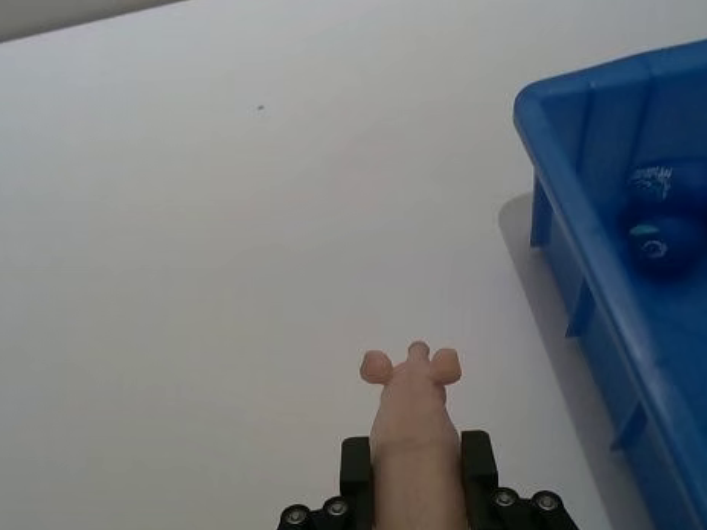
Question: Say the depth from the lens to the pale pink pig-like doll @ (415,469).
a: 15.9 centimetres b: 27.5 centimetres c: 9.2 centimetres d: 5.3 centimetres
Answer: a: 15.9 centimetres

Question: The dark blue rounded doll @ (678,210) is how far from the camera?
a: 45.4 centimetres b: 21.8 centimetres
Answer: b: 21.8 centimetres

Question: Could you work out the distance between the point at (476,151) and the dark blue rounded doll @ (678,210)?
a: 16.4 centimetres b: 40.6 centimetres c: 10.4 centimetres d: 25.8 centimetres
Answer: c: 10.4 centimetres

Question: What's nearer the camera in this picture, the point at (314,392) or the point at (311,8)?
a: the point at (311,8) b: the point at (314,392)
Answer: b: the point at (314,392)

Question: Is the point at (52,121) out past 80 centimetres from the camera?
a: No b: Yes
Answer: a: No

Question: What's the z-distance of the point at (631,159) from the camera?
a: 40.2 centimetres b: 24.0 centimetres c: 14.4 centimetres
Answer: b: 24.0 centimetres

